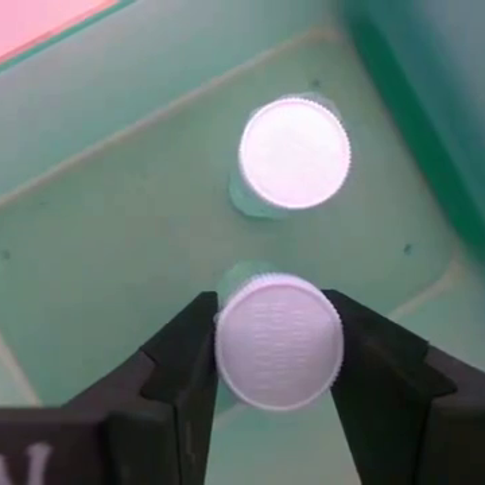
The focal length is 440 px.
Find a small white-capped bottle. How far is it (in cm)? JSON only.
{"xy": [276, 341], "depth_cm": 8.7}
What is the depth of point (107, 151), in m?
0.157
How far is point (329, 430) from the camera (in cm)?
16.4
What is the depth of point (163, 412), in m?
0.057
